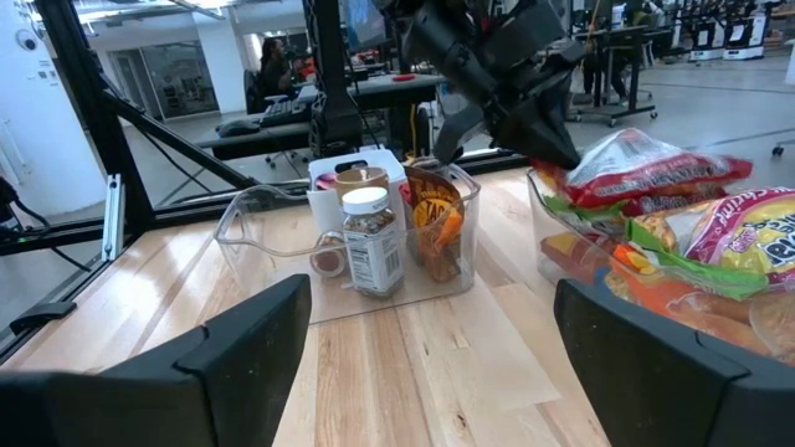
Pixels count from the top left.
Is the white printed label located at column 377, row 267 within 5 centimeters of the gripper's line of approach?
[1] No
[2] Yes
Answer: 1
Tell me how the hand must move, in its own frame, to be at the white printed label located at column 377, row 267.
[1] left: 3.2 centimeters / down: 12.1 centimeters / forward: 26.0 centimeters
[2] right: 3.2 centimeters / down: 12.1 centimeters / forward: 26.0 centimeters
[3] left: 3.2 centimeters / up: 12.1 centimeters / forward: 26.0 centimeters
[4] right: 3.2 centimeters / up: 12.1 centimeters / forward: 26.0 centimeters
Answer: 1
